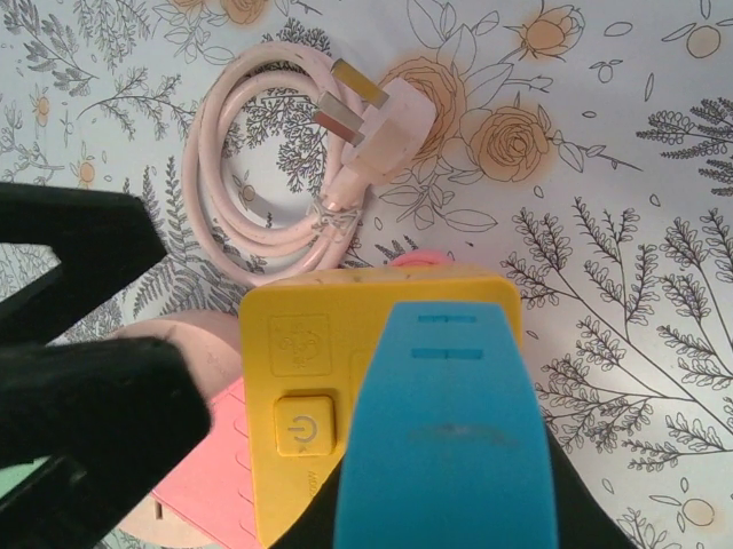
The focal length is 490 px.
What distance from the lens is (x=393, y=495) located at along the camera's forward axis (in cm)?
5.2

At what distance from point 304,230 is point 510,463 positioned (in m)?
0.18

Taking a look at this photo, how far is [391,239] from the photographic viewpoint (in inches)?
7.88

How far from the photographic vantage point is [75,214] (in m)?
0.10

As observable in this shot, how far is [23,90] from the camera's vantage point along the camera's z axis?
32.9 cm

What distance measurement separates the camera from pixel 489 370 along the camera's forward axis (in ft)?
0.21

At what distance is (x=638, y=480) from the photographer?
0.16 m

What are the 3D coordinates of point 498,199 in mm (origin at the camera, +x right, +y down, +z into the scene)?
(49, -27, 176)

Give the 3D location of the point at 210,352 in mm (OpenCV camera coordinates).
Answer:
(-61, 31, 200)

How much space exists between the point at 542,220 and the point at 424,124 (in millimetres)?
53

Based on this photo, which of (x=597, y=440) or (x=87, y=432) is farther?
(x=597, y=440)

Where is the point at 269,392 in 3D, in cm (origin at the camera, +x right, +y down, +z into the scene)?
(-2.0, 2.5, 10.5)

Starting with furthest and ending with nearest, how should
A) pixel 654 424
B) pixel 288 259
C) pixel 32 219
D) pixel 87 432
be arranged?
1. pixel 288 259
2. pixel 654 424
3. pixel 32 219
4. pixel 87 432

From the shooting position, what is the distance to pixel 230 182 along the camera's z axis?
0.798ft

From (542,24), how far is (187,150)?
0.583 feet

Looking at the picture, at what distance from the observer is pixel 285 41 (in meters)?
0.22

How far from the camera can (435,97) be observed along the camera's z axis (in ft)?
0.61

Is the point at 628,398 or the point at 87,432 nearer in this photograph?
the point at 87,432

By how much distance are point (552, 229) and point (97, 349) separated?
0.14m

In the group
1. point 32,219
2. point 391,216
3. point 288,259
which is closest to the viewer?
point 32,219

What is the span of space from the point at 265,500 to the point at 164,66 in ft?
0.77

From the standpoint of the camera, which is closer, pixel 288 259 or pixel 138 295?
pixel 288 259

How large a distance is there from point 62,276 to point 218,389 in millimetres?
112
